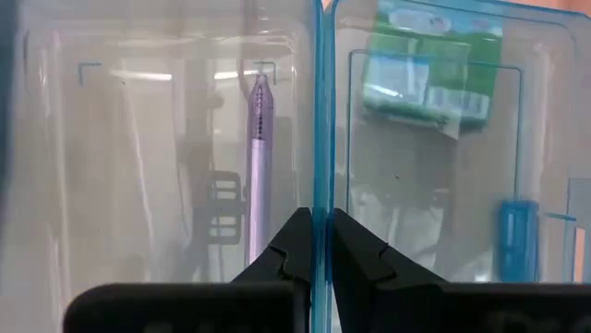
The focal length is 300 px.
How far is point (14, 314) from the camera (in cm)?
21.5
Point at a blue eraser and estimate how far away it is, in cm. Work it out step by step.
Location: (517, 235)
Endpoints: (496, 240), (539, 240)
Size in pixels = 539 - 496 = 43 px
Physical size: about 2.5 cm
Distance = focal length * physical size / size in pixels = 300 * 2.5 / 43 = 17.4 cm
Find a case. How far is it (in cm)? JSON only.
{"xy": [433, 65], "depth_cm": 19.6}
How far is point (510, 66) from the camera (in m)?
0.194
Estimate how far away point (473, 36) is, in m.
0.198
